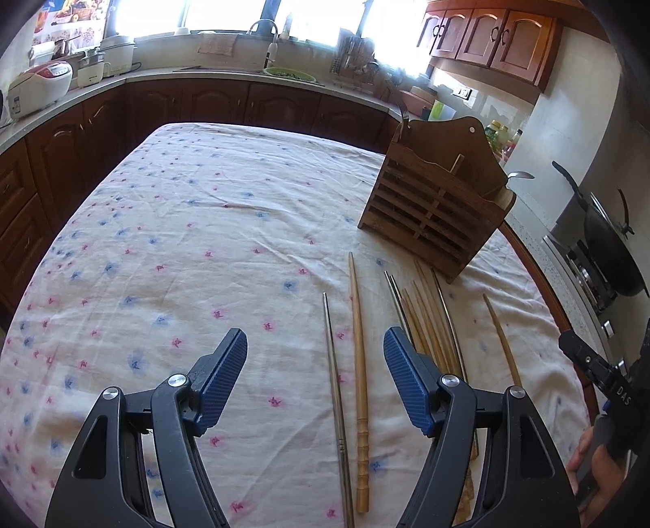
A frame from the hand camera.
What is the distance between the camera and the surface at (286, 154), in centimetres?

40.2 centimetres.

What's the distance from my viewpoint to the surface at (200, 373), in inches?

3.1 inches.

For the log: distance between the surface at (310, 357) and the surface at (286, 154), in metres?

0.348 metres.

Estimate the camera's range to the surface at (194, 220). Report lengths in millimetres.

238 millimetres.

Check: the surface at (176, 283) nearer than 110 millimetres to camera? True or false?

False.

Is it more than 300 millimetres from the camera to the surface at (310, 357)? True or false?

False.

